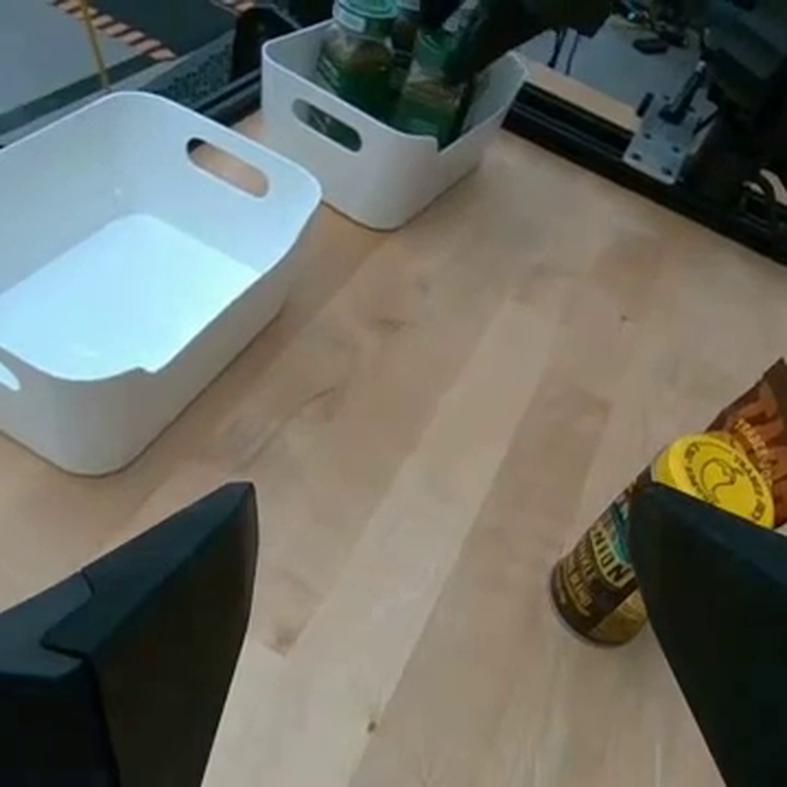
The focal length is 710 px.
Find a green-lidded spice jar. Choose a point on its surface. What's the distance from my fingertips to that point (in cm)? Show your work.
Where the fingertips would meet: at (438, 524), depth ≈ 11.0 cm
Green-lidded spice jar: at (433, 101), depth ≈ 49.4 cm
Forward = object depth - fingertip depth = 49.4 - 11.0 = 38.4 cm
Right of the fingertips ≈ 3.3 cm
Down from the fingertips ≈ -22.8 cm
Straight-line distance = √(forward² + right² + down²) = √(38.4² + 3.3² + (-22.8)²) = 44.8 cm
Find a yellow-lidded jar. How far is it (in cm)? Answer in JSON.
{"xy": [700, 466], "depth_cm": 28.0}
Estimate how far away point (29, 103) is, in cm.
192.1
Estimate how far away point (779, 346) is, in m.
0.543
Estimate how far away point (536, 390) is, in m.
0.446
